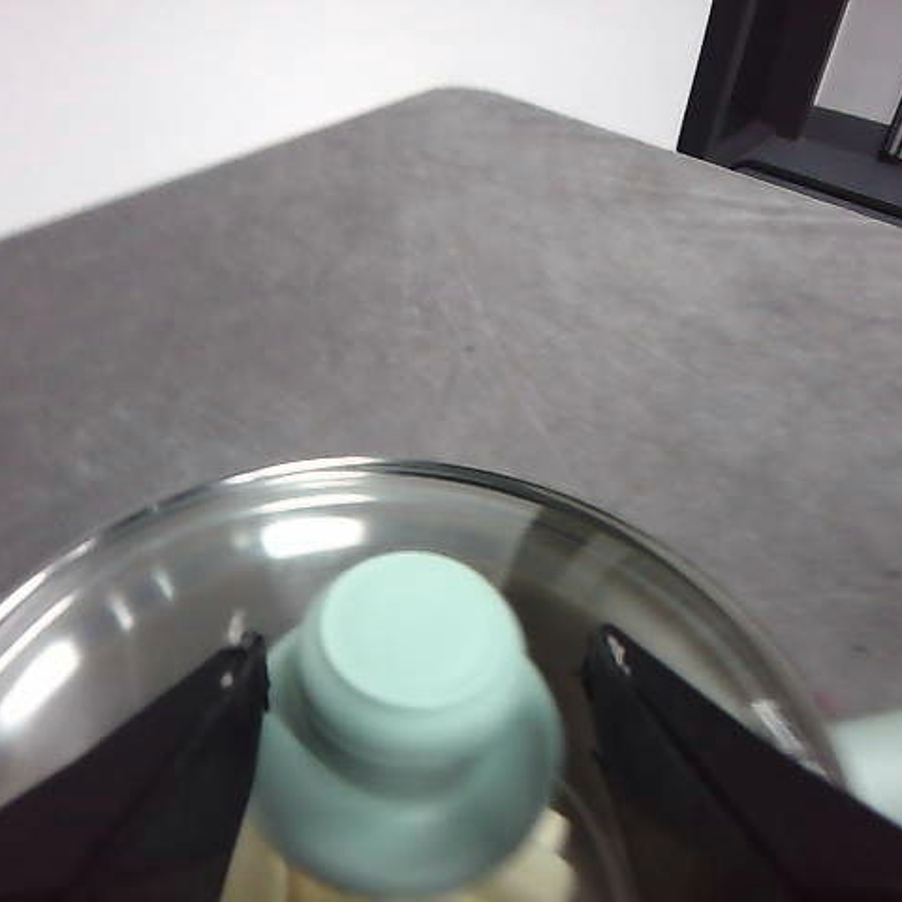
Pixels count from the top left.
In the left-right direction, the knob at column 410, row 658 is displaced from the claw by 3 mm to the left.
